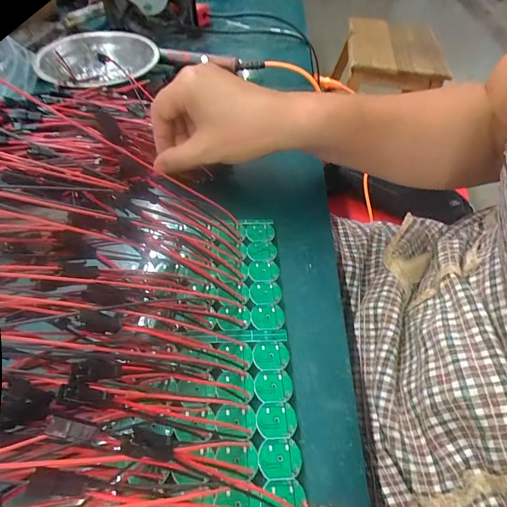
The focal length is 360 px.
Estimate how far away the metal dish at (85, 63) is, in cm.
40.2
